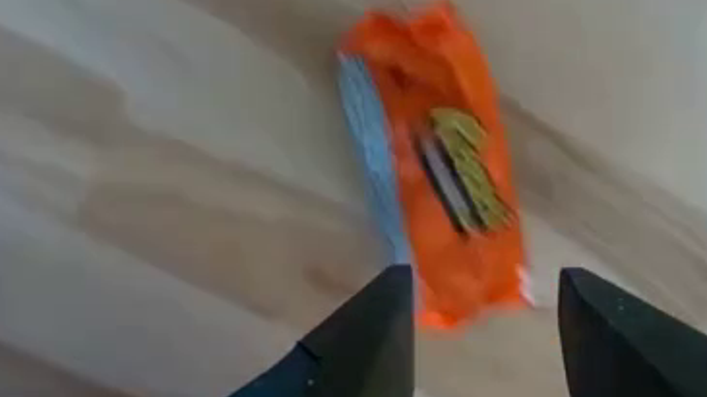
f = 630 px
Operator: How far must I push the gripper forward so the fingertips line up with the orange packet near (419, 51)?
Robot: Something like 4.5 cm.
Operator: Before approaching the orange packet, how far must I move horizontally and vertically to be lined up?
Robot: Move 1.3 cm left and 3.5 cm up.
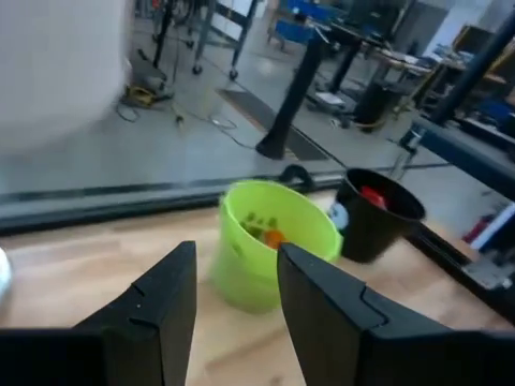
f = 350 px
Operator: How far must I push the gripper forward so the fingertips line up with the green cup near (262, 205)?
Robot: Something like 36.2 cm.
